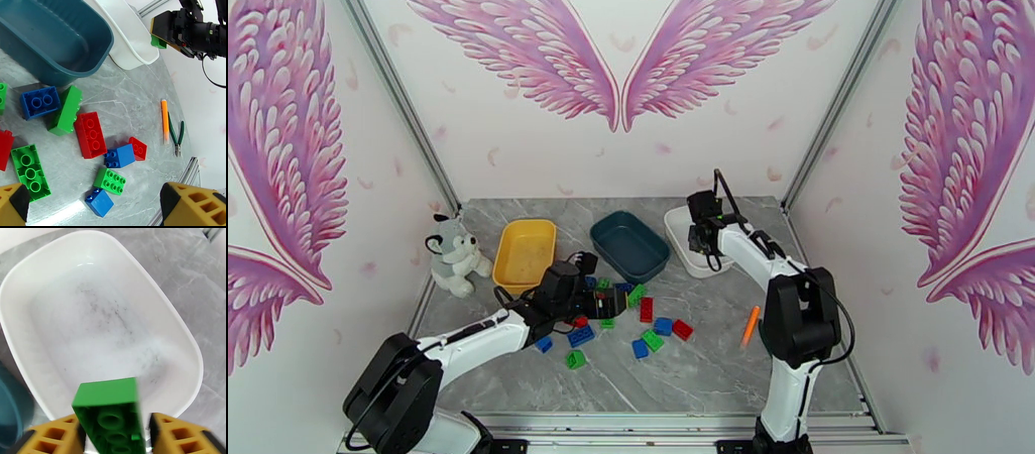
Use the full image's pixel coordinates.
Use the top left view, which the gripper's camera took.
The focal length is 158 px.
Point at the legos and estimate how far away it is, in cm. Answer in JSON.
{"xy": [91, 133], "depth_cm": 23.0}
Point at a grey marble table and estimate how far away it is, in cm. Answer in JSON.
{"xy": [129, 96], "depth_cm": 33.7}
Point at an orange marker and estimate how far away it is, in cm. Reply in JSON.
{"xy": [165, 121], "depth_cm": 40.4}
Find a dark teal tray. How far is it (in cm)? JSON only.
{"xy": [44, 74], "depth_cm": 18.7}
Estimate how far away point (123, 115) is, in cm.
31.0
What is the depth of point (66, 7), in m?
0.235
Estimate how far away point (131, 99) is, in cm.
33.8
